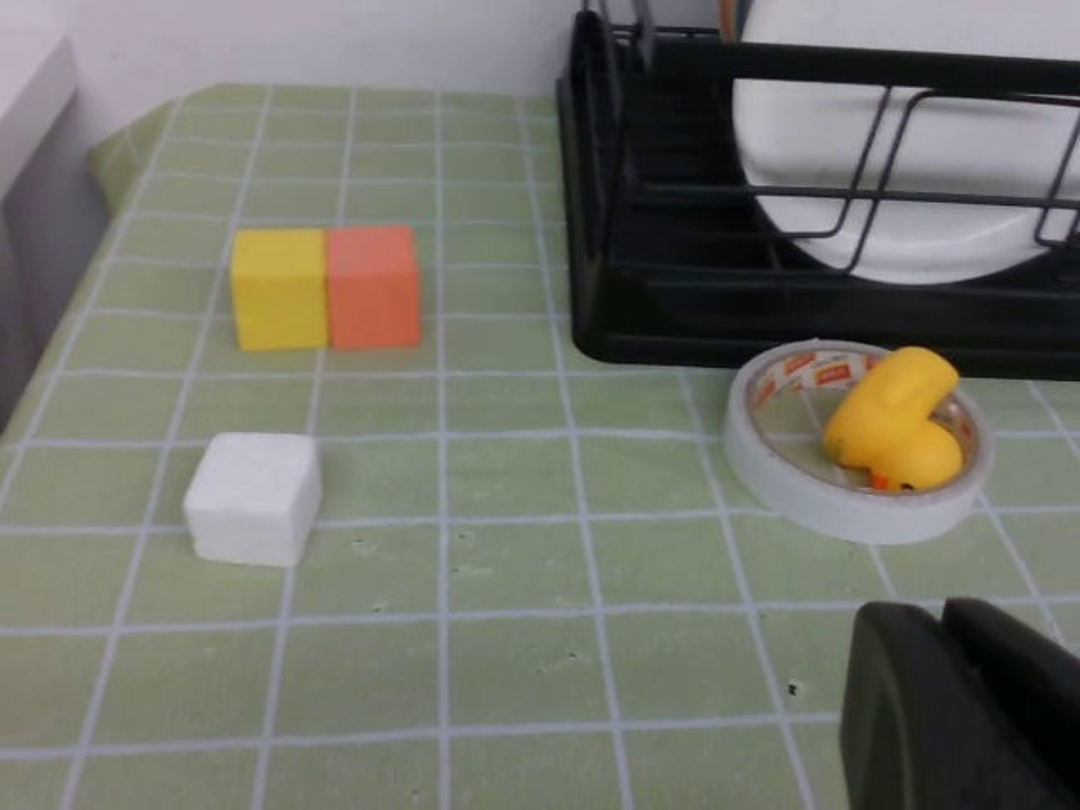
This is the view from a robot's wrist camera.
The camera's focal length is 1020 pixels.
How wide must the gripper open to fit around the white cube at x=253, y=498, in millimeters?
Roughly 45mm.
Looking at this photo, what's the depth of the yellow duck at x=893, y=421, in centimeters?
Roughly 37.0cm.
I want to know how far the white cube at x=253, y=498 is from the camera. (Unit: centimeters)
Roughly 33.1cm.
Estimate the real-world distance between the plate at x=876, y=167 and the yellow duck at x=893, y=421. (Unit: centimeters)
Roughly 13.7cm.
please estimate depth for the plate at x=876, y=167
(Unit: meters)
Roughly 0.449m.
